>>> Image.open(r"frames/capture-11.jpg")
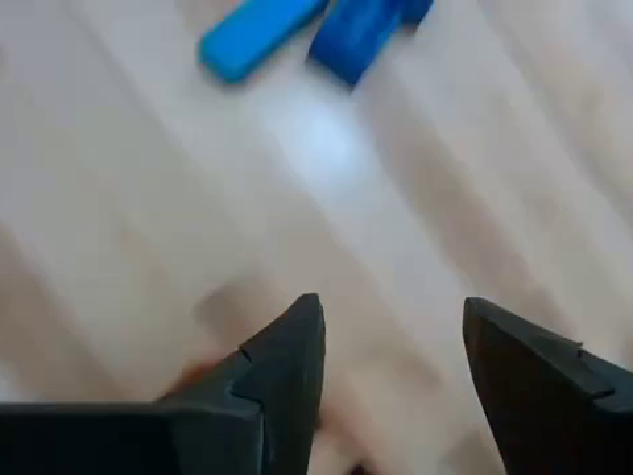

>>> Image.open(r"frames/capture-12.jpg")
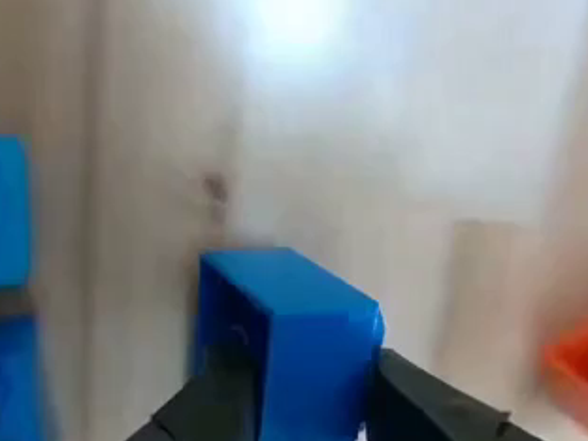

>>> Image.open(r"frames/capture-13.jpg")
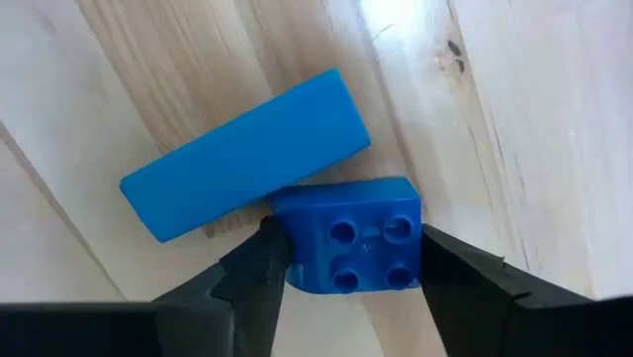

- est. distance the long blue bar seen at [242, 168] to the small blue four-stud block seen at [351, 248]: 3.8 centimetres
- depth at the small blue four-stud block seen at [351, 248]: 9.3 centimetres
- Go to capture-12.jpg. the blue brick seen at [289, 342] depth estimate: 9.0 centimetres
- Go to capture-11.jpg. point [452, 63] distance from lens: 25.0 centimetres
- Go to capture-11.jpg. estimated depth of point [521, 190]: 25.3 centimetres
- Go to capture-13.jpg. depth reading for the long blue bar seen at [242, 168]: 8.7 centimetres
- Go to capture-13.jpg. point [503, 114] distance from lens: 10.1 centimetres
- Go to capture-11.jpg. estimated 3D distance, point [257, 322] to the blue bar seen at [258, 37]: 15.1 centimetres
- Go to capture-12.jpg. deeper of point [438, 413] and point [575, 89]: point [575, 89]
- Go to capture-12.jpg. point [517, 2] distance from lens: 12.4 centimetres
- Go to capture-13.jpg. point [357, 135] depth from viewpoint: 8.5 centimetres
